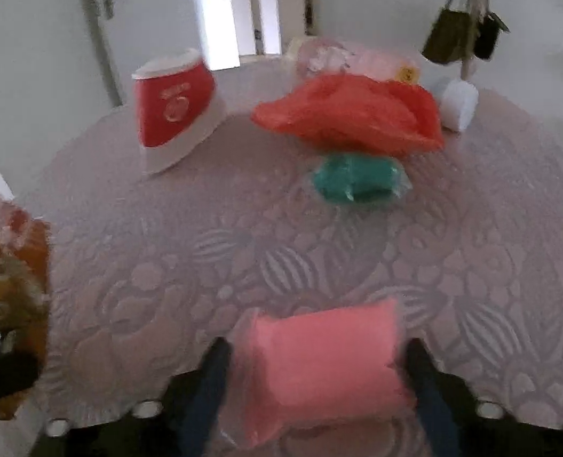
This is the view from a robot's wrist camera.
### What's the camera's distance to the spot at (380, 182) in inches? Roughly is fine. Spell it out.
six inches

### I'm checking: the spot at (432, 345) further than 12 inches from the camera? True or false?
false

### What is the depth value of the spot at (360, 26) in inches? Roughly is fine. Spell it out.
fifty-five inches

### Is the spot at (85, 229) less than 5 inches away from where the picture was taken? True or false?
false

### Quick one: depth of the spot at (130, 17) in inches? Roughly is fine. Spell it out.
forty-seven inches

